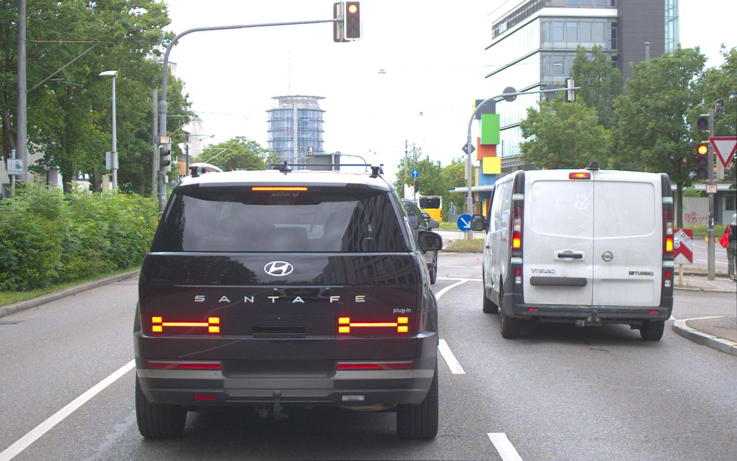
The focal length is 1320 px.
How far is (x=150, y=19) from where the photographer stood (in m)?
61.2

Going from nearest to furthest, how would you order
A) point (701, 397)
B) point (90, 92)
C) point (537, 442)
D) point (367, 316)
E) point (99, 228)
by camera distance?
point (367, 316) → point (537, 442) → point (701, 397) → point (99, 228) → point (90, 92)

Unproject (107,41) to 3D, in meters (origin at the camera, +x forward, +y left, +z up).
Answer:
(51.18, 10.06, 7.12)

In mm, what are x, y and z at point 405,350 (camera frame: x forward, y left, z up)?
(7385, -223, -692)

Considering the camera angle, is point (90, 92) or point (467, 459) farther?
point (90, 92)

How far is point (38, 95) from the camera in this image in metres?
45.1

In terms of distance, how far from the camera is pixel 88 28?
4657cm

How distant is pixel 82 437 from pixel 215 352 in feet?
6.16

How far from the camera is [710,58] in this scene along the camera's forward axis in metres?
69.5

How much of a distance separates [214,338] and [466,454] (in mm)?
1908

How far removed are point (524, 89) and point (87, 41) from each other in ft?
56.1

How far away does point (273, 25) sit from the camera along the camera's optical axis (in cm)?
3255

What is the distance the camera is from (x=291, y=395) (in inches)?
295

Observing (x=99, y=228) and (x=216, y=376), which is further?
(x=99, y=228)

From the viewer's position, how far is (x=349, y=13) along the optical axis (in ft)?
106

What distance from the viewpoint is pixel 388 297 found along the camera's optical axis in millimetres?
7456

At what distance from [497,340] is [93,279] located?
12.3 meters

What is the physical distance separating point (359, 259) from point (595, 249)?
729cm

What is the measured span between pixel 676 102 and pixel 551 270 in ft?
183

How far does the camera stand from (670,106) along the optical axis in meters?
68.8

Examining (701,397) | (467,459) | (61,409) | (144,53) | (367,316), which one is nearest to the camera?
(367,316)

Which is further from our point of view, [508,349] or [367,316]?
[508,349]

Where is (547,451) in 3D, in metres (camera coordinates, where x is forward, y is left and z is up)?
(8.37, -1.15, -1.43)
